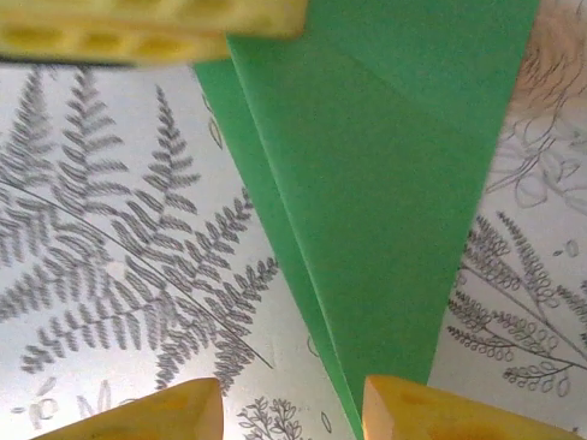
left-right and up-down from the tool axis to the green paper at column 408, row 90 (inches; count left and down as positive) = (-1.3, -2.0)
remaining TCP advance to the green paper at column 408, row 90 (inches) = 2.4
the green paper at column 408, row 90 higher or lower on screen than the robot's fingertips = higher
